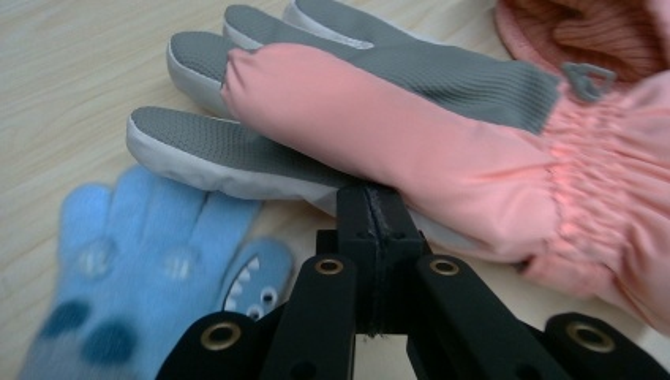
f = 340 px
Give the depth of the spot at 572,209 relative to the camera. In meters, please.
roughly 0.095 m
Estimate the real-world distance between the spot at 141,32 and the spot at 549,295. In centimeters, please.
roughly 22.4 cm
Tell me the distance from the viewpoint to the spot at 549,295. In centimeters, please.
roughly 12.0 cm
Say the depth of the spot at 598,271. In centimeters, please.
roughly 10.4 cm
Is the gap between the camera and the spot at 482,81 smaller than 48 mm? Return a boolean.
false
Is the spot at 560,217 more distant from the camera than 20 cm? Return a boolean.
false
